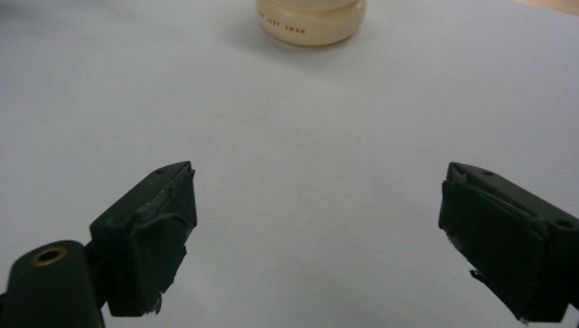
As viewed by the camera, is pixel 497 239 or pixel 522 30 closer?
pixel 497 239

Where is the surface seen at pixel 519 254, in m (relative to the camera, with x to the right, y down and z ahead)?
(0.050, 0.020, 0.064)

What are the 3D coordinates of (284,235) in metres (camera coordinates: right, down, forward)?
(-0.002, 0.041, 0.170)

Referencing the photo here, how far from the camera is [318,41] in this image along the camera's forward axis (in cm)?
25.7

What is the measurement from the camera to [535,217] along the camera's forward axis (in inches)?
2.44

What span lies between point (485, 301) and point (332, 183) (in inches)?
3.96

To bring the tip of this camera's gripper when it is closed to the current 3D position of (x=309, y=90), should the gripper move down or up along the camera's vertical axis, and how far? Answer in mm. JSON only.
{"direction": "up", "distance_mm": 65}

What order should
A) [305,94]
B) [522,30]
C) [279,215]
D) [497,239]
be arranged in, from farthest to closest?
[522,30]
[305,94]
[279,215]
[497,239]

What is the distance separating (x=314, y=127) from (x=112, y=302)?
16.9 cm

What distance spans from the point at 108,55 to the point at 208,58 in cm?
9.1

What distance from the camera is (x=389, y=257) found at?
6.42 inches

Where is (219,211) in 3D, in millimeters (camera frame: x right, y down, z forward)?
(-42, 29, 179)

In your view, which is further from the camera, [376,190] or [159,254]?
[376,190]

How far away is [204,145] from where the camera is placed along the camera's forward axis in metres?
0.207

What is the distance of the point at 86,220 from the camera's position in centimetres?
17.5

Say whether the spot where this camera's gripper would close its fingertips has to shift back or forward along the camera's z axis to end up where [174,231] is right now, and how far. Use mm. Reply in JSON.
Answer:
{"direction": "back", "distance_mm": 33}

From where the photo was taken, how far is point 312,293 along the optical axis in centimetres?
15.3

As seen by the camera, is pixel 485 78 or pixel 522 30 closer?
pixel 485 78

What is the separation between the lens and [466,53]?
0.865 ft

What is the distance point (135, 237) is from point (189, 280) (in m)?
0.104

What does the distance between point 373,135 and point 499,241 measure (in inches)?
5.80

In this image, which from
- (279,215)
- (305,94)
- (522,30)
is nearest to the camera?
(279,215)

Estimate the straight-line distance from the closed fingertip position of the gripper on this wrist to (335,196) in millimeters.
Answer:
76

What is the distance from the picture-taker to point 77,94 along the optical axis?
0.235m

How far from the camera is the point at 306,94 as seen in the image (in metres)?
0.235

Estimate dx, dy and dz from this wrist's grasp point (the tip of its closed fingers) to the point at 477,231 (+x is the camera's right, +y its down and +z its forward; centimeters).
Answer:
(3.9, 1.1, -3.7)

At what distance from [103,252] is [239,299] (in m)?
0.101
